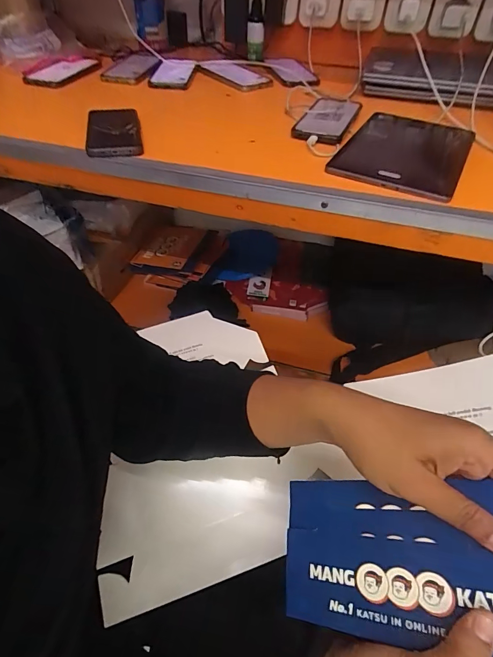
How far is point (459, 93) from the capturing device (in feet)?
2.368

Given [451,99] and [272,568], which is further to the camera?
[451,99]

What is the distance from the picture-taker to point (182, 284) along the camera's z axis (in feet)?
3.711

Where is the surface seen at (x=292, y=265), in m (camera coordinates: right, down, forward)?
(0.141, -0.193, 1.174)

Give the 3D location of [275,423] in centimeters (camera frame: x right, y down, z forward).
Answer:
(2.3, 7.7, 28.9)

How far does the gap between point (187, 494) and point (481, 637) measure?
0.329 meters

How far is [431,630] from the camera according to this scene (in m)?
0.203

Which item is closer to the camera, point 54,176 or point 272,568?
point 272,568

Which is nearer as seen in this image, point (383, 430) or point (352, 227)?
point (383, 430)

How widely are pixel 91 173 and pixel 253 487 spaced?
486 mm

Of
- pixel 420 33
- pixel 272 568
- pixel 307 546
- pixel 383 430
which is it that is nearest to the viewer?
pixel 383 430

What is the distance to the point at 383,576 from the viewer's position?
0.227 m

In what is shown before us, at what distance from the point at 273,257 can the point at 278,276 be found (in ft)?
0.311

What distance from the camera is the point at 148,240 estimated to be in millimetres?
1239

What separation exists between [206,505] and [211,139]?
2.269ft

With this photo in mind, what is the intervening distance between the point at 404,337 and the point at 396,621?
801 millimetres

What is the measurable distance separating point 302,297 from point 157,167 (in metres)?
0.670

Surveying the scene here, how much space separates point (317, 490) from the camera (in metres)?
0.278

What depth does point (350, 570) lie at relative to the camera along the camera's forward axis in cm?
24.0

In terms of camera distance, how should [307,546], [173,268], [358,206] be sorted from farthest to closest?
[173,268]
[358,206]
[307,546]

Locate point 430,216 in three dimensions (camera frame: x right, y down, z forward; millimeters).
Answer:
(220, -132, 461)

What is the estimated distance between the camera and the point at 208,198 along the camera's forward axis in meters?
0.516

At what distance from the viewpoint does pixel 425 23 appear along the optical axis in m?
0.813
